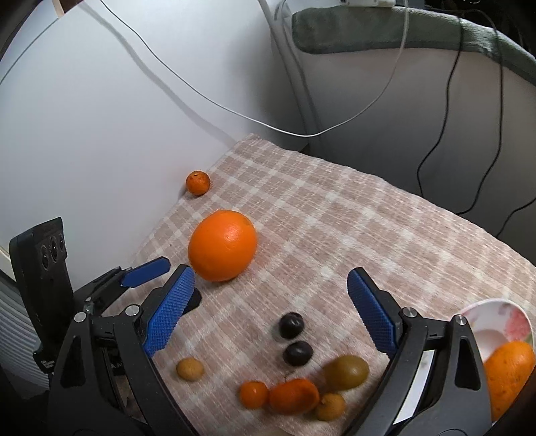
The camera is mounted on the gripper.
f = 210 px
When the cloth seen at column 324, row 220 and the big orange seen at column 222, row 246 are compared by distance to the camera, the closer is the big orange.
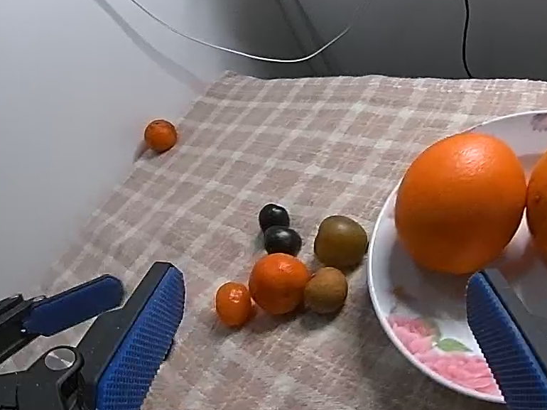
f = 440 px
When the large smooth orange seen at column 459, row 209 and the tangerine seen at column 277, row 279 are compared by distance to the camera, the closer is the large smooth orange.
